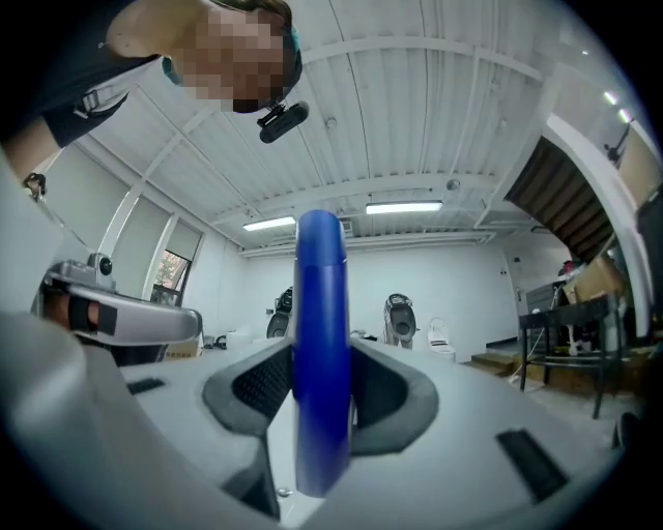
- depth at the spot at pixel (259, 188): 2.34 m
- viewer distance to the spot at pixel (221, 297): 3.37 m
- Euclidean distance the spot at pixel (259, 188) to the spot at pixel (239, 266): 2.43 m
- lens-to-spot at pixel (397, 197) distance: 2.30 m
- closer: the spot at pixel (427, 343) or the spot at pixel (208, 340): the spot at pixel (427, 343)
- more distant: the spot at pixel (356, 316) or the spot at pixel (239, 266): the spot at pixel (239, 266)
